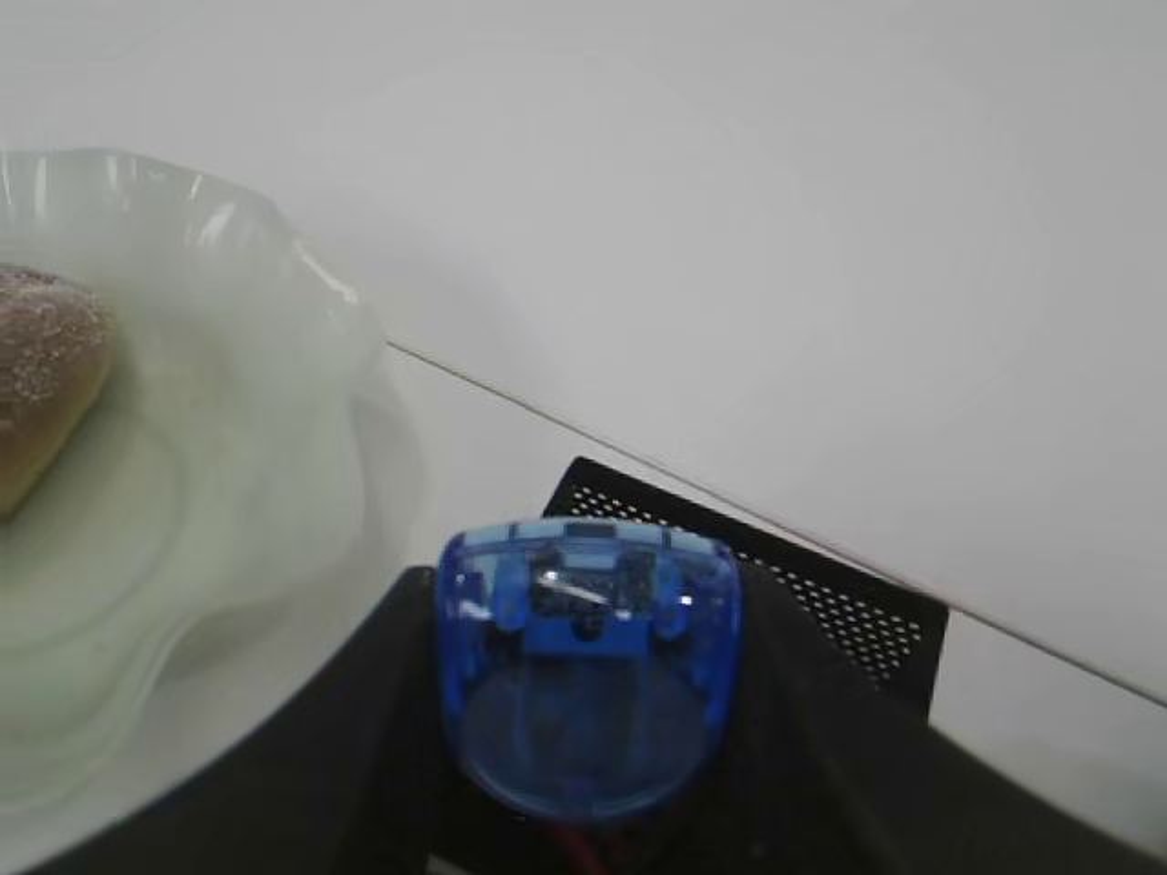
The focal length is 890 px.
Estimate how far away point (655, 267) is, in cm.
37.2
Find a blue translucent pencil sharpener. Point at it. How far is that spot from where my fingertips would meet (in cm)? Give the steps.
Where the fingertips would meet: at (578, 590), depth ~ 12.1 cm
Blue translucent pencil sharpener: at (589, 633), depth ~ 10.5 cm
Ahead = object depth - fingertip depth = 10.5 - 12.1 = -1.6 cm
Right of the fingertips ~ 0.2 cm
Down from the fingertips ~ 0.2 cm
Straight-line distance = sqrt(ahead**2 + right**2 + down**2) = sqrt((-1.6)**2 + 0.2**2 + 0.2**2) = 1.6 cm
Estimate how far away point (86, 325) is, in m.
0.278
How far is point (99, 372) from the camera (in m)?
0.286
